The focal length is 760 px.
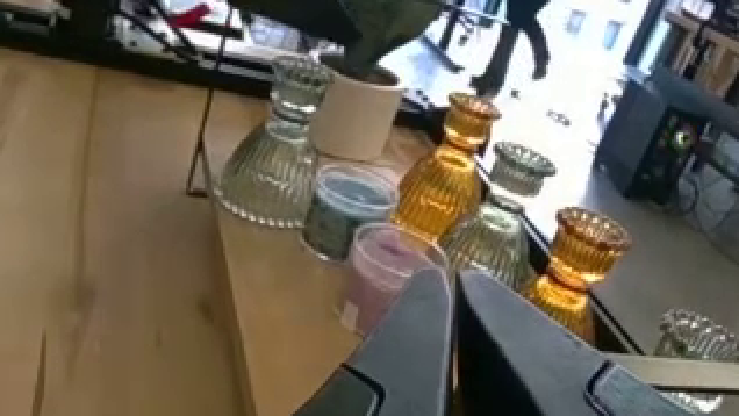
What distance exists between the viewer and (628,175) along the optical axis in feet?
11.53

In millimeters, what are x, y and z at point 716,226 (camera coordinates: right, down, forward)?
(1570, 83, 3360)

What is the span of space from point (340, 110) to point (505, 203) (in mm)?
281

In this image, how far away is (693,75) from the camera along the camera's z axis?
11.526 feet

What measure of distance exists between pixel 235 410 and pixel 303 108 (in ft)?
0.58

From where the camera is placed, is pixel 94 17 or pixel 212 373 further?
pixel 94 17

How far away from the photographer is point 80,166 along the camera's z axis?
1.800 ft

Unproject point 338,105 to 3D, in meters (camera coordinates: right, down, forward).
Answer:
(-0.028, -0.093, 0.683)

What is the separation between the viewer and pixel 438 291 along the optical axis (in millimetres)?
97

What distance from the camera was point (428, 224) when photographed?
20.35 inches

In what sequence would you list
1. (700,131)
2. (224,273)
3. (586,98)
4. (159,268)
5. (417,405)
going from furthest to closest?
(586,98) → (700,131) → (159,268) → (224,273) → (417,405)

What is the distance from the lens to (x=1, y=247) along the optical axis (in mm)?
440

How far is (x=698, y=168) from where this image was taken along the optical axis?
11.495 ft

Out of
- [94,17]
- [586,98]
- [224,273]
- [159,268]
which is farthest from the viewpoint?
[586,98]

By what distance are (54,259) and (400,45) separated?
37.1cm

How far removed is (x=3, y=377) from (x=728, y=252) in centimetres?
331.9

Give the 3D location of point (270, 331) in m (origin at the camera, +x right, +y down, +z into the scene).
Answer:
(-0.048, 0.060, 0.374)

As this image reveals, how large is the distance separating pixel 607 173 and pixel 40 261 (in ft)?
11.52

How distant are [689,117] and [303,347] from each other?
3.39 m

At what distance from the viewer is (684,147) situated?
11.313 ft

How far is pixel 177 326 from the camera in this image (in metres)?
0.43

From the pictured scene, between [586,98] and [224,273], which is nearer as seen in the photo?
[224,273]

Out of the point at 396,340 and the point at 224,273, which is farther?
the point at 224,273
